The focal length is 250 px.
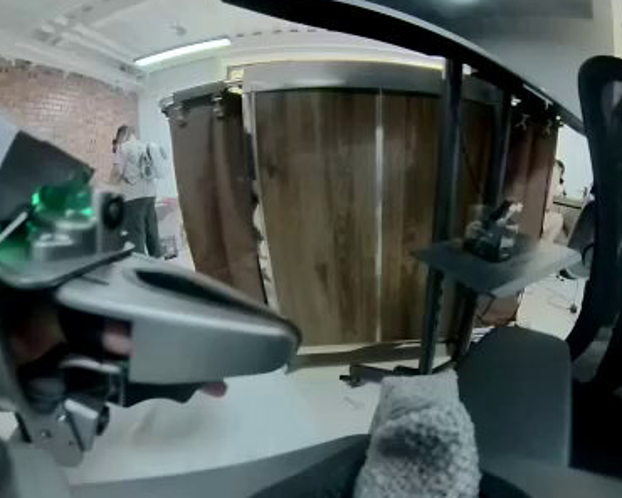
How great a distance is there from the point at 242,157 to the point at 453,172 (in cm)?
56.5

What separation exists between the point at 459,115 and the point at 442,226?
0.878 ft

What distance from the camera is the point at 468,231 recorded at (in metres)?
0.489

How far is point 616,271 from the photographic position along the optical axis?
0.589 feet

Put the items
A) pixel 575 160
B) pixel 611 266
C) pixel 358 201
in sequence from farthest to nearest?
1. pixel 575 160
2. pixel 358 201
3. pixel 611 266

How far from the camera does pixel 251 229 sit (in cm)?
82.1

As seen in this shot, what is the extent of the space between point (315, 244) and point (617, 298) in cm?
71.8

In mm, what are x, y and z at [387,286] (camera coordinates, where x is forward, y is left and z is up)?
(784, -241, -117)

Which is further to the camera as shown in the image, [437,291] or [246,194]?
[246,194]

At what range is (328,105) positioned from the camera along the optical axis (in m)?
0.672

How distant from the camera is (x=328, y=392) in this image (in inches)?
26.62

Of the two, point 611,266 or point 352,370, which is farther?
point 352,370

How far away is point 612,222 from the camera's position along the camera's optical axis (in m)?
0.188

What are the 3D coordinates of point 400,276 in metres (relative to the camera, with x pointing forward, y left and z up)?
(0.769, -0.281, -0.082)

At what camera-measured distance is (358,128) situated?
0.680m

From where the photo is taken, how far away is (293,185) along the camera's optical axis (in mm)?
743

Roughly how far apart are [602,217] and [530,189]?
22.48 inches

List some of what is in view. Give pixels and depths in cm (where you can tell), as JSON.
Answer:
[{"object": "grey knitted cloth", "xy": [409, 475]}, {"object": "armrest", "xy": [525, 387]}, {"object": "wood-panelled wall", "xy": [343, 206], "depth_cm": 74.1}]
